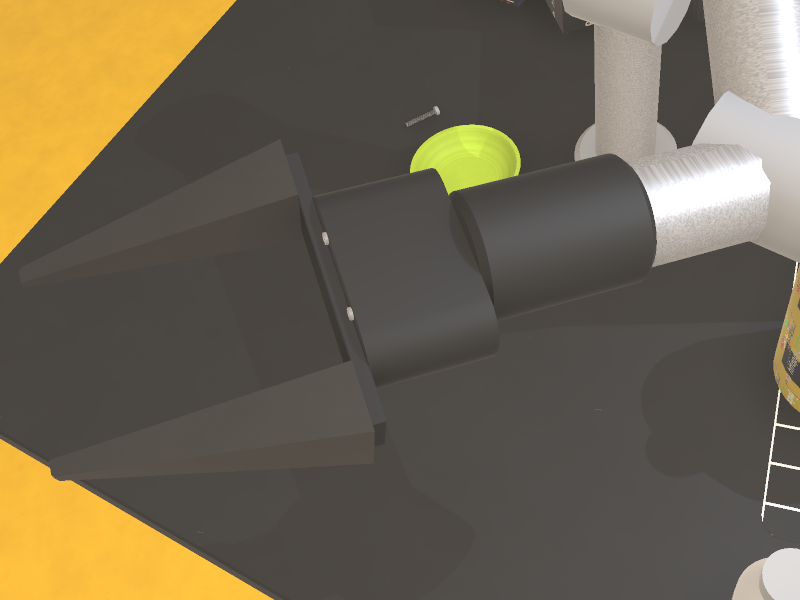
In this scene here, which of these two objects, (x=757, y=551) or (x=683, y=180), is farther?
(x=757, y=551)

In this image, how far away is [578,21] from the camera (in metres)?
0.877

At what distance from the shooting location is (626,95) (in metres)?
0.679

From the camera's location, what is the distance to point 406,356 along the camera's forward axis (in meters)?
0.361

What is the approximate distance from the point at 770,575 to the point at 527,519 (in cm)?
19.1

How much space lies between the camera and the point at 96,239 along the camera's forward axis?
385mm

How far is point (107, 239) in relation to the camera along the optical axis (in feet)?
1.262

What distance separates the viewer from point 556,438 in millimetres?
671

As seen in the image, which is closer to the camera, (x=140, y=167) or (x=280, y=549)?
(x=280, y=549)

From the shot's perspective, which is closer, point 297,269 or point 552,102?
point 297,269

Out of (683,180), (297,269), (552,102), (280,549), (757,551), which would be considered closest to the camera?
(683,180)

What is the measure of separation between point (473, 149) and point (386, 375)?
0.485m

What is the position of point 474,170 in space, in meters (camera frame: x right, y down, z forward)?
(0.061, -0.106, 0.810)

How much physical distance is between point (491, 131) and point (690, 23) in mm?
215

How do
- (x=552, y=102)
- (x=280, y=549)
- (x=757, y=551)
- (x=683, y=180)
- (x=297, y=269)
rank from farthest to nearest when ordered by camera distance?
(x=552, y=102), (x=297, y=269), (x=280, y=549), (x=757, y=551), (x=683, y=180)

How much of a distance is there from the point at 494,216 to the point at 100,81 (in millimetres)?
1947

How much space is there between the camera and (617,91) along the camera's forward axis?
679 millimetres

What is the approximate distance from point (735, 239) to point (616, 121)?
31.7 centimetres

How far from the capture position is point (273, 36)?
0.951 meters

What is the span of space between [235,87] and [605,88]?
381 mm

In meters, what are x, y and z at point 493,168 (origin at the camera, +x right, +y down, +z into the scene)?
(0.076, -0.107, 0.807)

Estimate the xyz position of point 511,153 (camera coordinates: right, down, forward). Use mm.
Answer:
(90, -118, 797)

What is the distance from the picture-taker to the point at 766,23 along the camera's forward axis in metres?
0.407
